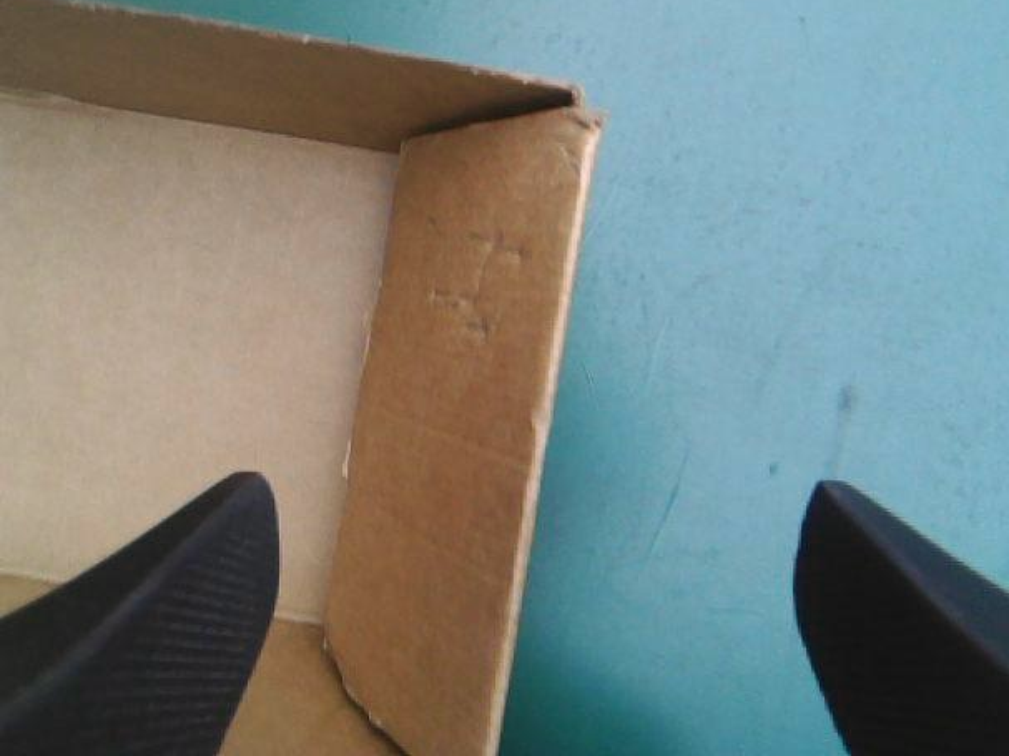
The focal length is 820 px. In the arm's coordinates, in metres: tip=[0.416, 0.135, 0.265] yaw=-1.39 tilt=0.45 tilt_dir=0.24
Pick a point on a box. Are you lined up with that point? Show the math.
Box: at (283, 245)
Going straight down, the gripper lands at: (542, 479)
Error right in the image ≈ -0.098 m
Error up in the image ≈ 0.073 m
Image right, in the arm's axes = (cos(yaw), sin(yaw)) = (cos(-1.39), sin(-1.39)) = (0.180, -0.984)
Image up, in the arm's axes = (-sin(yaw), cos(yaw)) = (0.984, 0.180)
Move = error right * image right + error up * image up = -0.098 * (0.180, -0.984) + 0.073 * (0.984, 0.180) = (0.054, 0.110) m
Goal = tip + move = (0.416, 0.135) + (0.054, 0.110) = (0.470, 0.245) m
Distance to move = sqrt(0.054^2 + 0.110^2) = 0.123 m
Lined up (within 0.02 m)? 0.123 >= 0.02, so no
